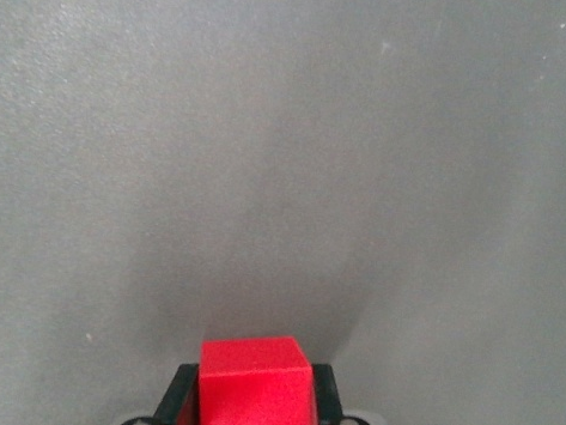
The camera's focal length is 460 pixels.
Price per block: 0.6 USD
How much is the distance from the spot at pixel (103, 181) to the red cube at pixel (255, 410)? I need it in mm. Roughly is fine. Roughly 90 millimeters.
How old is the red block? I can't tell the red block's age from a photo.
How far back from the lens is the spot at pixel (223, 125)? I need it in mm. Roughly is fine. Roughly 168 millimeters.
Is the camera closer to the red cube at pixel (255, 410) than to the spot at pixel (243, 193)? Yes.
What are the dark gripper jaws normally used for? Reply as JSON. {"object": "gripper jaws", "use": "grasping and holding objects"}
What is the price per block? The price is 0.6 USD per block.
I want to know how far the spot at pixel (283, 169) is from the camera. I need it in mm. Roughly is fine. Roughly 174 millimeters.
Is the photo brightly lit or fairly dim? The lighting is soft and fairly dim, with a shadow on the grey surface.
